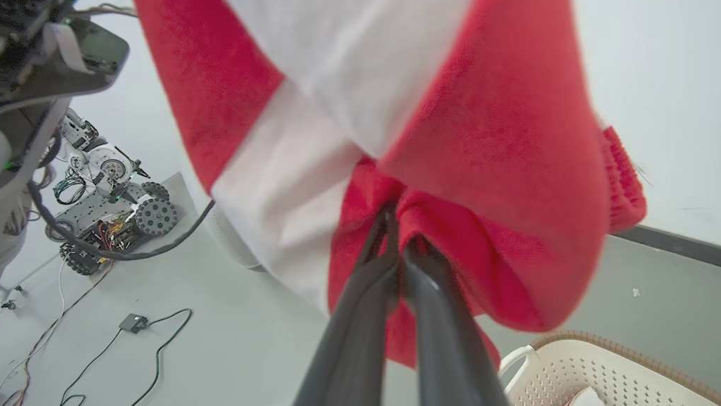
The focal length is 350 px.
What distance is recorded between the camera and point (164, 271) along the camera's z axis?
1.519 meters

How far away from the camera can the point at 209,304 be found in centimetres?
116.7

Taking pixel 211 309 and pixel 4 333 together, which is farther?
pixel 4 333

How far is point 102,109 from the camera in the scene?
1910 mm

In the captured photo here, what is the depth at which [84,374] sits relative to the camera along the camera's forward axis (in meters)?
1.177

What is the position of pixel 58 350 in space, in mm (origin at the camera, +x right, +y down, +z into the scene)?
(-1185, 578, 1391)

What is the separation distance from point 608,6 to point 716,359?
52.2 cm

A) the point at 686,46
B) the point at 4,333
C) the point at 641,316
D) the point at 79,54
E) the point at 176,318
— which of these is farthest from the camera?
the point at 4,333

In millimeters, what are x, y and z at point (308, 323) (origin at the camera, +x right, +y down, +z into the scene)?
(-131, 307, 897)

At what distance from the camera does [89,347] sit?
1292 millimetres

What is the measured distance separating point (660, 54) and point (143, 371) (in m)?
1.390

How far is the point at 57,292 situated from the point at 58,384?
0.751 meters

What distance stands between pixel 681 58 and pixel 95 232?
2.312 metres

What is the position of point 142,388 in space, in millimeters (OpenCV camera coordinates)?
(-603, 515, 983)

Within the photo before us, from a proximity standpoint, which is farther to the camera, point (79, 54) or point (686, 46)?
point (686, 46)

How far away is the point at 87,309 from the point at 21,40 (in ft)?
6.197

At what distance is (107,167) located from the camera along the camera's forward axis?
6.081 ft

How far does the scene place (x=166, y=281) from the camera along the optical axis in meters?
1.448

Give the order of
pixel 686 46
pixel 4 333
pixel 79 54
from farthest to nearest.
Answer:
pixel 4 333 > pixel 686 46 > pixel 79 54

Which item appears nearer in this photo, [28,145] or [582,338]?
[28,145]

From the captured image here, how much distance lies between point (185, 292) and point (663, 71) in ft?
4.786

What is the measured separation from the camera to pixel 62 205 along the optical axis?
5.907 feet

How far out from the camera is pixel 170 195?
2.066 m
